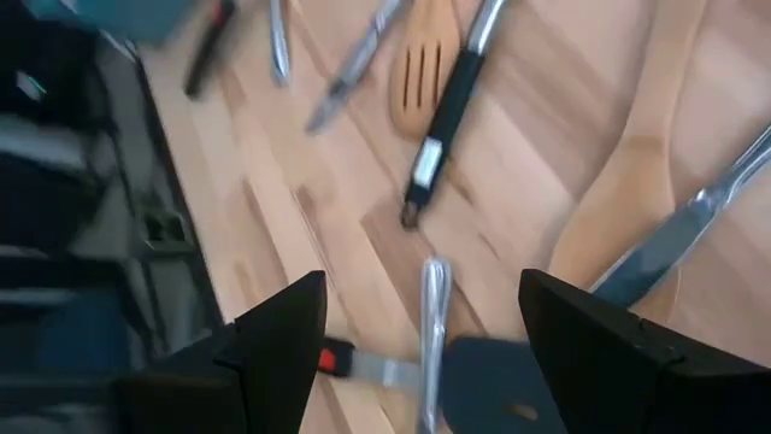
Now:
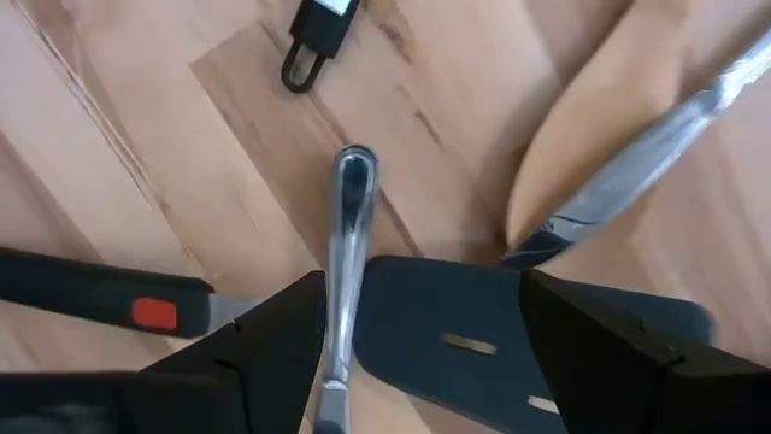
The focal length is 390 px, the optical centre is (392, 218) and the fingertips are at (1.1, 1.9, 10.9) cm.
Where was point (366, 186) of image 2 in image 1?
[443, 284]
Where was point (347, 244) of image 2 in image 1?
[433, 326]
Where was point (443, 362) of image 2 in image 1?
[502, 427]
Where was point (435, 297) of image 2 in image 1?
[492, 368]
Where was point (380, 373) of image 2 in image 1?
[458, 432]
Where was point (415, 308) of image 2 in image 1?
[479, 377]
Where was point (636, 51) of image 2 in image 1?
[626, 174]
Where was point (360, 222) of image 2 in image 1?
[438, 310]
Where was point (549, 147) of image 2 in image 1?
[570, 252]
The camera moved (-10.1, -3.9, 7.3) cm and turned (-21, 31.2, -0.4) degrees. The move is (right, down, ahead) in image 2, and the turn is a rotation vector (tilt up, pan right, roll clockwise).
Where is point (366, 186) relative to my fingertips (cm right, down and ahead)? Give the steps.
Same point in image 1: (443, 284)
Lens distortion: small
Corrected for the turn = (443, 284) rotated by (21, -31.2, 0.4) degrees = (217, 135)
Parallax in x = 217 - 366 = -149 px
Pixels from centre = 217 - 392 = -175 px
Depth = (focal length × move right - pixels from centre × move ahead) / parallax = (390 × (-10.1) - (-175) × 7.3) / (-149) = (-3939 - (-1277.5)) / (-149) = -2661.5 / (-149) = 17.9 cm
Right of the camera = (x - centre x) × depth / focal length = (366 - 392) × 17.9 / 390 = -1.2 cm
Down from the camera = (y - centre y) × depth / focal length = (186 - 218) × 17.9 / 390 = -1.5 cm
From the fingertips = (right, down, depth) - fingertips = (-1.2, -1.5, 17.9) - (1.1, 1.9, 10.9) = (-2.3, -3.4, 7.0) cm
Between the fingers? no
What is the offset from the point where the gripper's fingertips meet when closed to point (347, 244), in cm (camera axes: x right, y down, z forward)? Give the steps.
Same point in image 1: (433, 326)
Lens distortion: small
Corrected for the turn = (433, 326) rotated by (21, -31.2, 0.4) degrees = (208, 179)
Parallax in x = 208 - 347 = -139 px
Pixels from centre = 208 - 392 = -184 px
Depth = (focal length × move right - pixels from centre × move ahead) / parallax = (390 × (-10.1) - (-184) × 7.3) / (-139) = (-3939 - (-1343.2)) / (-139) = -2595.8 / (-139) = 18.7 cm
Right of the camera = (x - centre x) × depth / focal length = (347 - 392) × 18.7 / 390 = -2.2 cm
Down from the camera = (y - centre y) × depth / focal length = (244 - 218) × 18.7 / 390 = 1.2 cm
From the fingertips = (right, down, depth) - fingertips = (-2.2, 1.2, 18.7) - (1.1, 1.9, 10.9) = (-3.3, -0.7, 7.8) cm
Between the fingers? no
